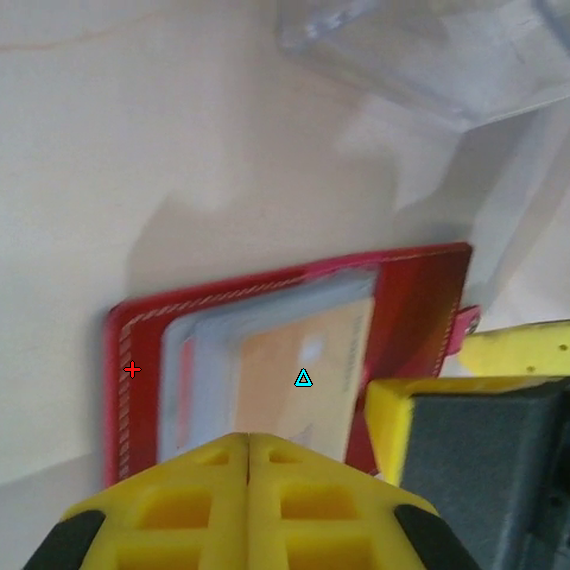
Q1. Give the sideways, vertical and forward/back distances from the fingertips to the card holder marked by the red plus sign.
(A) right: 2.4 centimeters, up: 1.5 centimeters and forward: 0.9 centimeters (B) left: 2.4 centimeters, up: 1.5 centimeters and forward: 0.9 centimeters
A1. (B)

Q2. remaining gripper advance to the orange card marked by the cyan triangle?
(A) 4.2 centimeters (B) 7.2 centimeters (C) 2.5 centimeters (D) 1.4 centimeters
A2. (A)

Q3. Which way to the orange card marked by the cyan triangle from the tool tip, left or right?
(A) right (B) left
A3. (A)

